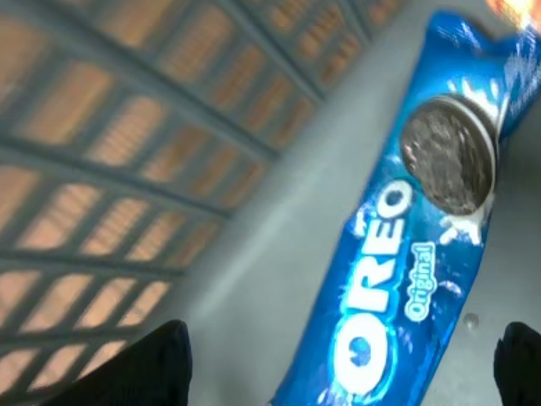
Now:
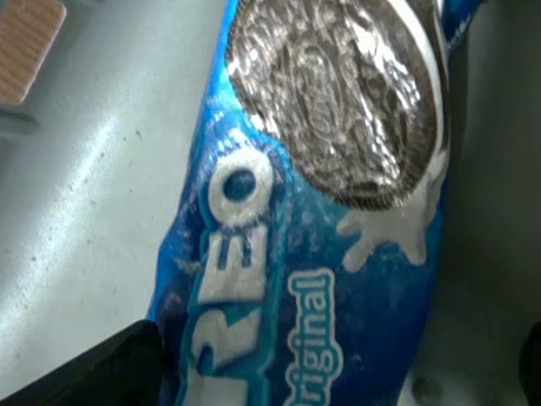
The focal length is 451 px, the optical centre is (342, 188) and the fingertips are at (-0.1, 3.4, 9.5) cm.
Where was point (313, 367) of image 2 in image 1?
[421, 287]
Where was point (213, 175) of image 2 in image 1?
[382, 192]
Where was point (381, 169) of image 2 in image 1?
[465, 199]
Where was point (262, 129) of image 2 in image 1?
[410, 174]
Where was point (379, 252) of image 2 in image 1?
[458, 236]
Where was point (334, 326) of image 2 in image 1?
[433, 269]
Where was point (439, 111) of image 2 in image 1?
[493, 175]
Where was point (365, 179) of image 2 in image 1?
[457, 201]
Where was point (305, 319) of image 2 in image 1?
[419, 265]
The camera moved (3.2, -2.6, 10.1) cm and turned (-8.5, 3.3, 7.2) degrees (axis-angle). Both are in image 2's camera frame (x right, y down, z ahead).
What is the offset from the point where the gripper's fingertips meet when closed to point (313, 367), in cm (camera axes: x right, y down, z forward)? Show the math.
In image 1: (421, 287)
Lens distortion: small
Without the rotation = (421, 287) rotated by (8.5, -3.3, -7.2) degrees = (401, 209)
Parallax in y = 209 − 367 = -158 px
Pixels from centre = 209 − 188 = 21 px
Depth = (focal length × move down − pixels from centre × move ahead) ÷ parallax = (451 × (-2.6) − 21 × 10.1) ÷ (-158) = (-1172.6 − 212.1) ÷ (-158) = -1384.7 ÷ (-158) = 8.8 cm
Right of the camera = (x − centre x) × depth ÷ focal length = (313 − 342) × 8.8 ÷ 451 = -0.6 cm
Down from the camera = (y − centre y) × depth ÷ focal length = (367 − 188) × 8.8 ÷ 451 = 3.5 cm
From the fingertips = (right, down, depth) − fingertips = (-0.6, 3.5, 8.8) − (-0.1, 3.4, 9.5) = (-0.5, 0.1, -0.7) cm
Is that point where the fingertips would close? yes
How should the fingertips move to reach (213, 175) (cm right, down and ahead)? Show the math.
In image 1: (382, 192)
Lens distortion: small
Without the rotation = (382, 192) rotated by (8.5, -3.3, -7.2) degrees = (352, 121)
Parallax in x = 352 − 213 = 139 px
Pixels from centre = 352 − 342 = 10 px
Depth = (focal length × move right − pixels from centre × move ahead) ÷ parallax = (451 × 3.2 − 10 × 10.1) ÷ 139 = (1443.2 − 101) ÷ 139 = 1342.2 ÷ 139 = 9.7 cm
Right of the camera = (x − centre x) × depth ÷ focal length = (213 − 342) × 9.7 ÷ 451 = -2.8 cm
Down from the camera = (y − centre y) × depth ÷ focal length = (175 − 188) × 9.7 ÷ 451 = -0.3 cm
From the fingertips = (right, down, depth) − fingertips = (-2.8, -0.3, 9.7) − (-0.1, 3.4, 9.5) = (-2.7, -3.7, 0.2) cm
Is that point where the fingertips would close? no
